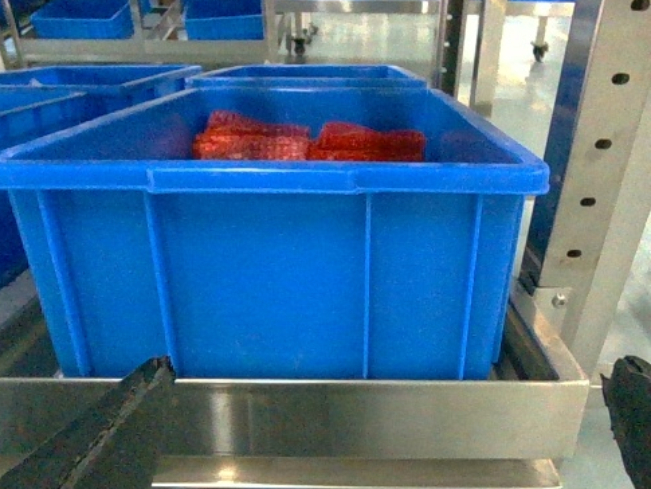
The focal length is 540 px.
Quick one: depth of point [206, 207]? approx. 32.4 centimeters
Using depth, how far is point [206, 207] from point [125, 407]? approx. 25.0 centimeters
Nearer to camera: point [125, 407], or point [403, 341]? point [125, 407]
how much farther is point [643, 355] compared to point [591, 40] approx. 51.3 centimeters
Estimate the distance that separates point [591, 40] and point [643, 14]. approx. 3.5 centimeters
